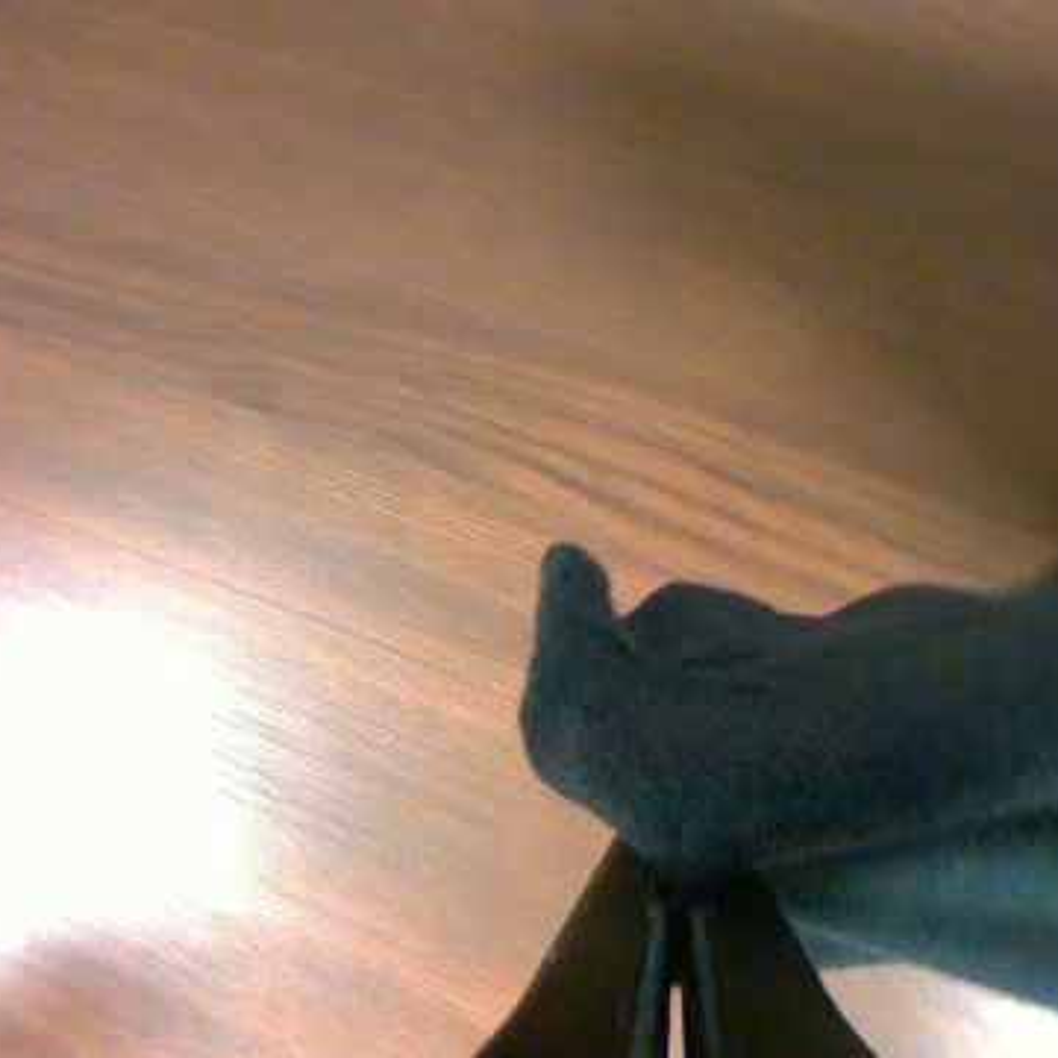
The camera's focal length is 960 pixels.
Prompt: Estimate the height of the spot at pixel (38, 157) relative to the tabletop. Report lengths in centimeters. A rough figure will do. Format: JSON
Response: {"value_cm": 0}

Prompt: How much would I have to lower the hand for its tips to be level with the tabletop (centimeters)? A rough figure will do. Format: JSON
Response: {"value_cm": 20}

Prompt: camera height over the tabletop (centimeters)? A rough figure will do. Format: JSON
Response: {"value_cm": 30}

